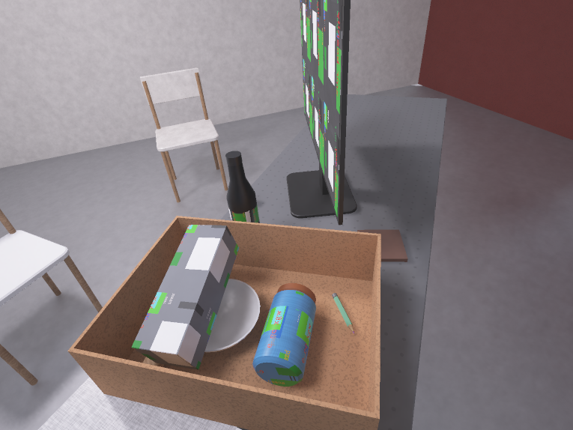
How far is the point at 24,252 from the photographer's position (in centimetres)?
146.2

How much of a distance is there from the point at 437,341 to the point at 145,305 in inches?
52.86

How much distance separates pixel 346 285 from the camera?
64.0cm

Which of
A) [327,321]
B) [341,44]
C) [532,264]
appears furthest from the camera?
[532,264]

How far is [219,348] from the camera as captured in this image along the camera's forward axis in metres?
0.513

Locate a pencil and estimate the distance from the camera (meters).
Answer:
(343, 312), 0.581 meters

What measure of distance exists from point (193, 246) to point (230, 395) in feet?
0.810

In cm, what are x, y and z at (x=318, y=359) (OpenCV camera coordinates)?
(5.1, 23.0, 52.4)

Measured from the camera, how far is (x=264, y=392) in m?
0.375

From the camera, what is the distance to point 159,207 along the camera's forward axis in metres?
2.498

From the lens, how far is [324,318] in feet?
1.914

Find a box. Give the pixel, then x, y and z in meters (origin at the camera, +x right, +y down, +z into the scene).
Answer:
(189, 298), at (-0.146, 0.125, 0.491)

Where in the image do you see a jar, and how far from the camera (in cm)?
(286, 336), 47.7 cm

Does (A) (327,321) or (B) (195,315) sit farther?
(A) (327,321)

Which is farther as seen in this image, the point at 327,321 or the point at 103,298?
the point at 103,298

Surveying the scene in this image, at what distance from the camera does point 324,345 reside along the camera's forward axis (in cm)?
54.2

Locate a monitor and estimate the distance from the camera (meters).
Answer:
(324, 103), 0.626 meters

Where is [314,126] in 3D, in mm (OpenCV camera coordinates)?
(70, -226, 833)

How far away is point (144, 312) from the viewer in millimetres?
580

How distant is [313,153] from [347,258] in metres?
0.561

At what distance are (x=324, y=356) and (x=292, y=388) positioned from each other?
0.231 ft
